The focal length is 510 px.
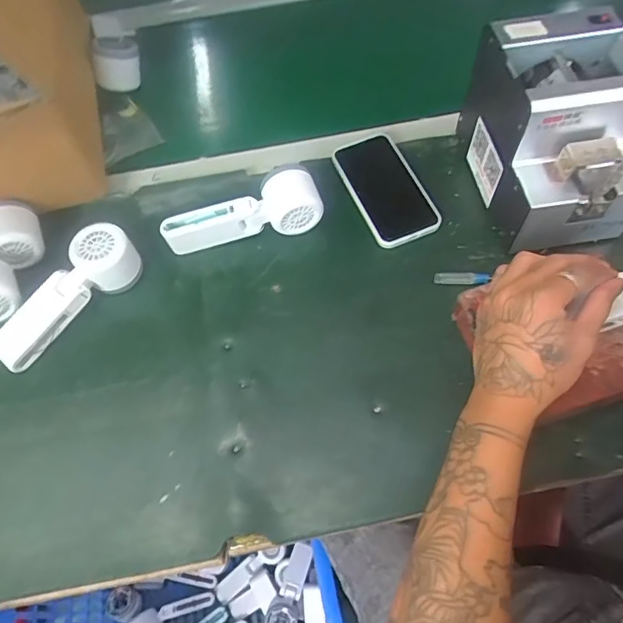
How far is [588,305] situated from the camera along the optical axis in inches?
15.74

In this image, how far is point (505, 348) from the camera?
0.39 m

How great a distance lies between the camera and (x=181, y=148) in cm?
131.6

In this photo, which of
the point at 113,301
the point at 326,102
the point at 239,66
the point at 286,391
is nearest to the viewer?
the point at 286,391

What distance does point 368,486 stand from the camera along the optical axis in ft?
1.46

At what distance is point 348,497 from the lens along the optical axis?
439mm

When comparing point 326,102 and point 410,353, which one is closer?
point 410,353

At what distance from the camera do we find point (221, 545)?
42.1 cm

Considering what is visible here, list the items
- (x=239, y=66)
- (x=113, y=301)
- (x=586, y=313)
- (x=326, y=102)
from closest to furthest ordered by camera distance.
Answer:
(x=586, y=313) → (x=113, y=301) → (x=239, y=66) → (x=326, y=102)

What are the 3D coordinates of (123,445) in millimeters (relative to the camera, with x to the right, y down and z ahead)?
(-169, 120, 462)

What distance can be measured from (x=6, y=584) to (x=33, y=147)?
15.23 inches

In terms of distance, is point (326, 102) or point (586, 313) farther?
point (326, 102)

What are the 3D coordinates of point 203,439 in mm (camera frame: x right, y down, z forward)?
(-98, 115, 463)

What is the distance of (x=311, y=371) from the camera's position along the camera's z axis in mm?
488

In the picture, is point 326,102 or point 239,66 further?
point 326,102

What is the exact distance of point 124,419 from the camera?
1.549ft

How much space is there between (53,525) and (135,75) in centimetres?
55.6

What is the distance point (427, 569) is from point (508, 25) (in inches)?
18.75

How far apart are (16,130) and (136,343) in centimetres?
22.5

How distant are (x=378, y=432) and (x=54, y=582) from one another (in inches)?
11.56

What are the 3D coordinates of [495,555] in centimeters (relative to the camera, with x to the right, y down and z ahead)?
(12.5, 16.7, 35.1)

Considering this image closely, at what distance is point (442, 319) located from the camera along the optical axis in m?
0.51

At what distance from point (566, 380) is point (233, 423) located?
280 mm
